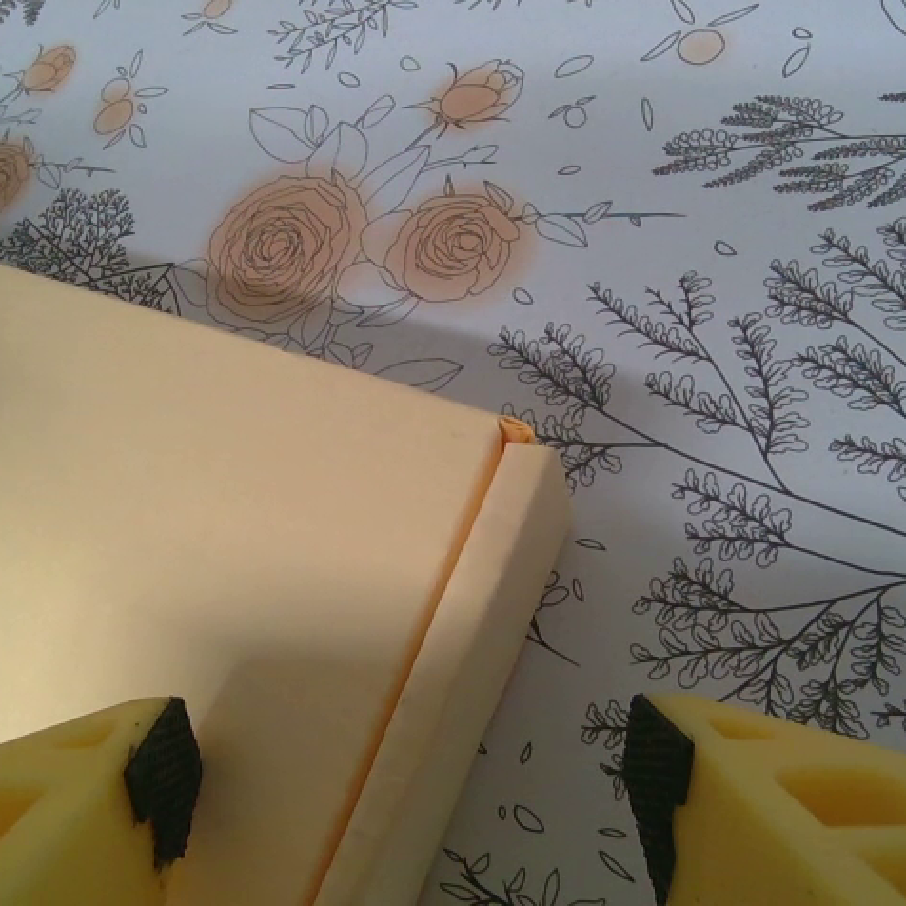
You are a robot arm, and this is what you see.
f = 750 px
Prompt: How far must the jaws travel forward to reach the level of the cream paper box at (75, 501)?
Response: 30 millimetres.

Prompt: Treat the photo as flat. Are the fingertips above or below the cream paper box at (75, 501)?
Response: Below.

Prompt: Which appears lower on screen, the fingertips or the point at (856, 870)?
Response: The point at (856, 870).

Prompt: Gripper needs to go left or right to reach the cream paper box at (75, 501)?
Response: Left.

